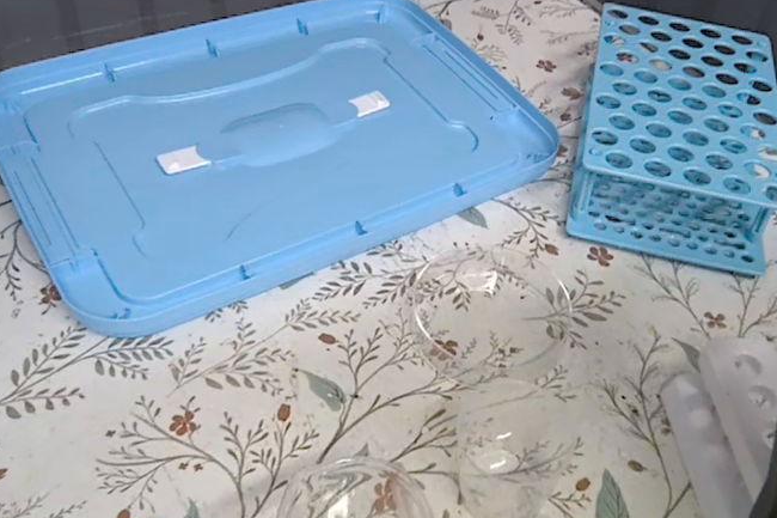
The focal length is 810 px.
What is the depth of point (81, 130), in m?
0.520
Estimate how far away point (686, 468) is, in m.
0.399
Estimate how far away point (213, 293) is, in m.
0.434
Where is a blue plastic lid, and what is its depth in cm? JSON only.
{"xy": [212, 156], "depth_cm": 52.0}
